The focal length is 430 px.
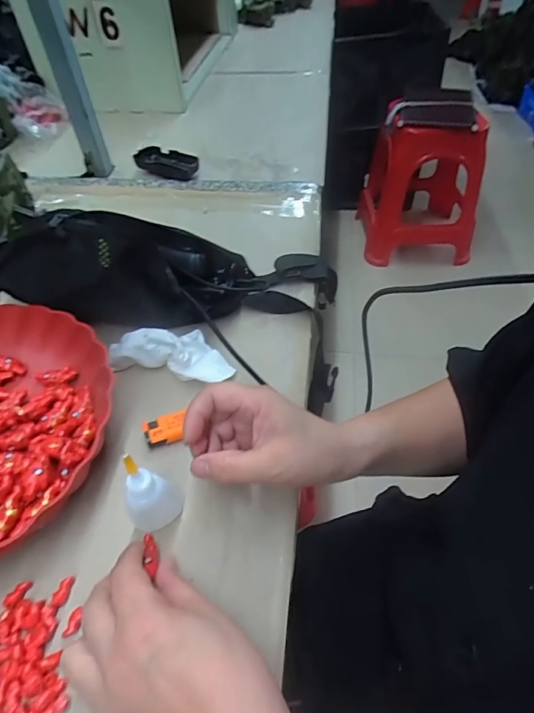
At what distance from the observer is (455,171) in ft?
6.114

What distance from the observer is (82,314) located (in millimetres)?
453

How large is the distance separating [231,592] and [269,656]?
0.043m

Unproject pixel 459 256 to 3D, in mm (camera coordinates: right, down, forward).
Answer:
(757, -395, 1711)

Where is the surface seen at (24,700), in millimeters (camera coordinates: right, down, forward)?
(-139, 197, 248)

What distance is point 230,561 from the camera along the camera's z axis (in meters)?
0.303

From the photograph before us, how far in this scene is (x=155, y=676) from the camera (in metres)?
0.203

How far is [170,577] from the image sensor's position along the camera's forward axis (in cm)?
27.2

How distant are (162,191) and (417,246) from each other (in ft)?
4.198

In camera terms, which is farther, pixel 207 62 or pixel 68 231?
pixel 207 62

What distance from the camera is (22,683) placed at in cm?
25.0

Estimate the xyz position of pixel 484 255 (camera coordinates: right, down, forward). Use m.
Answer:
(0.880, -0.407, 1.752)

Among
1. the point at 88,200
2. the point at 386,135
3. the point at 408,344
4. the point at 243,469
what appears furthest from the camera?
the point at 386,135

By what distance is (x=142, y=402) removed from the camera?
0.410 meters

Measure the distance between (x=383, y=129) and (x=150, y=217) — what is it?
1.176 m

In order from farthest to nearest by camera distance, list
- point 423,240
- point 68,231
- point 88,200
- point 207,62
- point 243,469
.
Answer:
point 423,240 > point 207,62 > point 88,200 > point 68,231 > point 243,469

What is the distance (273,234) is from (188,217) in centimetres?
12.4

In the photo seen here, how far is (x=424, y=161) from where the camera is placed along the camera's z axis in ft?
4.997

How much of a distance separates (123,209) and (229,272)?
27.8 cm

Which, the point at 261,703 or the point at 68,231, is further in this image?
the point at 68,231

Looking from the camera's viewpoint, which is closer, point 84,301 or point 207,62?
point 84,301

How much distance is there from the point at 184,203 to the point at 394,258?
1244mm

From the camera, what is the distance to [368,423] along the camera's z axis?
0.332 meters
